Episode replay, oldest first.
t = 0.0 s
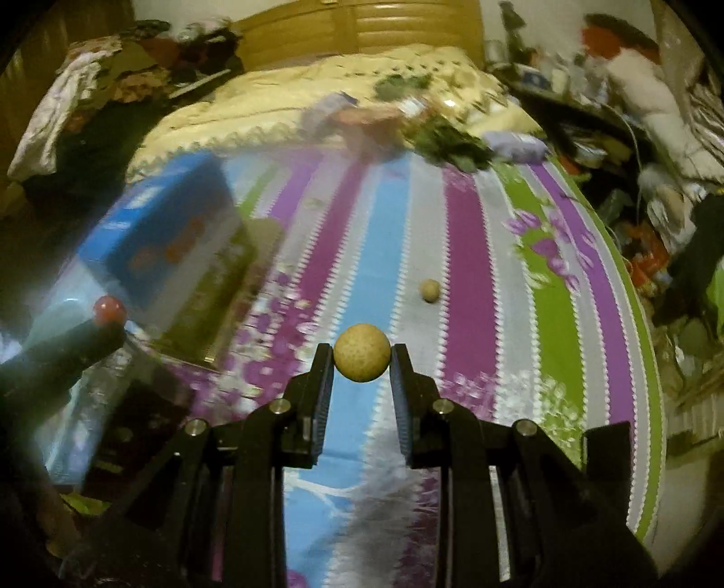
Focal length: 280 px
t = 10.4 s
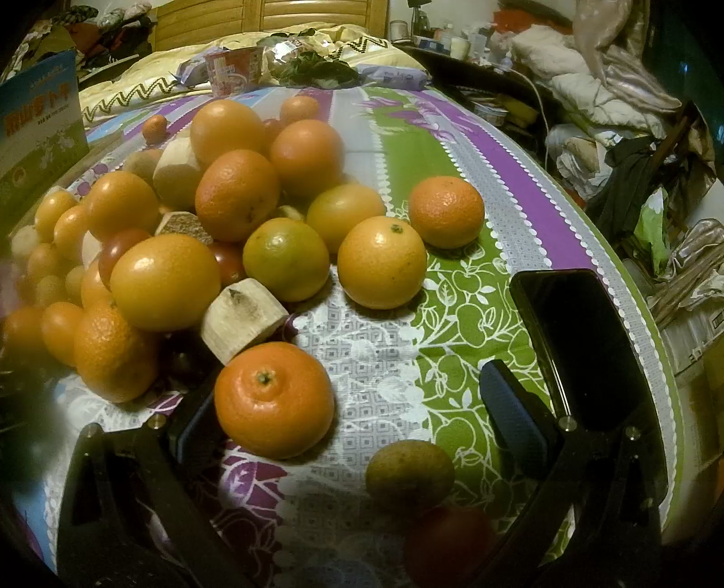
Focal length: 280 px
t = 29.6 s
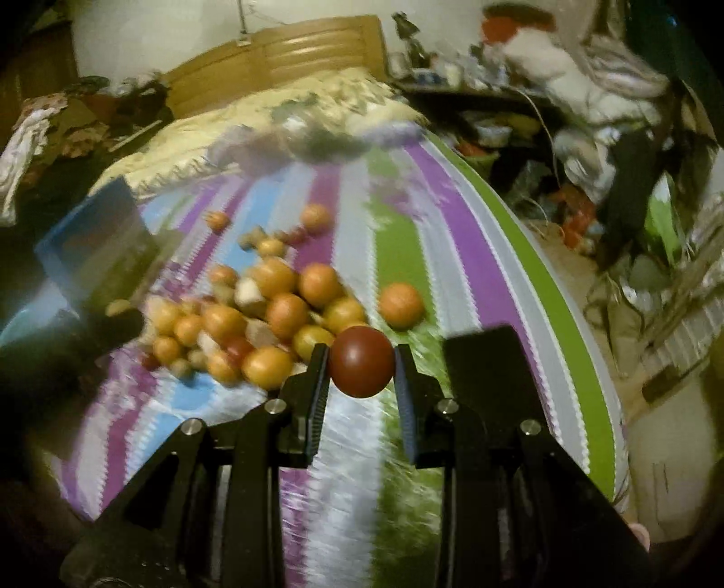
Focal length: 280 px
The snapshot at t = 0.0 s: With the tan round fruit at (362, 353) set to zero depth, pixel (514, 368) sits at 0.139 m.
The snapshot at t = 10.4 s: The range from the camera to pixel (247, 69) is 0.389 m.
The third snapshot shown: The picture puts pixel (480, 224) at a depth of 0.352 m.
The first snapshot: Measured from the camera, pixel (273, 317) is 0.324 m away.
